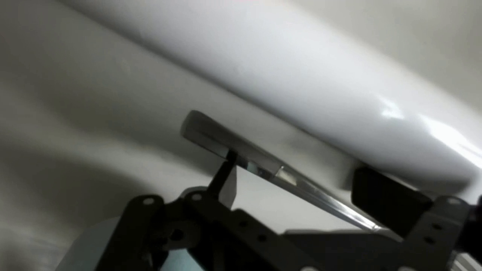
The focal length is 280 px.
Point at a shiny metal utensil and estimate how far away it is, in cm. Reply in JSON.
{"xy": [203, 131], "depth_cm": 14.6}
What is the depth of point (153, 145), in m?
0.158
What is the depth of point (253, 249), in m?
0.079
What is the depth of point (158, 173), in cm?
17.0
